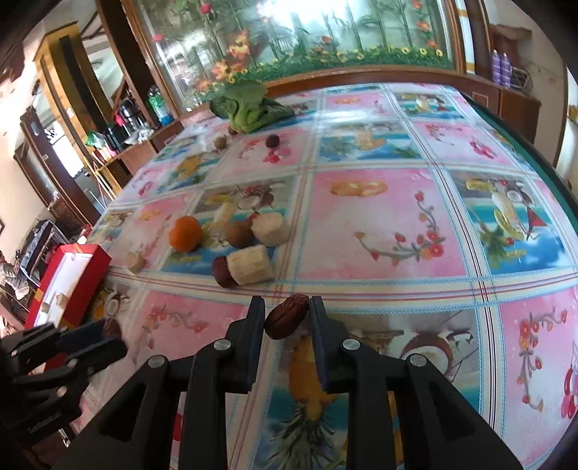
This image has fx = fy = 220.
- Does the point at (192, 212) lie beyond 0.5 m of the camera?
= no
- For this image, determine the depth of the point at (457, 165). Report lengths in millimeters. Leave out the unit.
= 174
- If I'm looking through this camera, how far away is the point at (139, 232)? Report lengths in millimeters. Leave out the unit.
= 259
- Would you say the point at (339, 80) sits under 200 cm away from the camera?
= yes
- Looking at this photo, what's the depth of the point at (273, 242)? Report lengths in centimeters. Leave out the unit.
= 16.6
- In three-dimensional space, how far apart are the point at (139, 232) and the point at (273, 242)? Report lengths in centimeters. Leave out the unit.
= 21.5
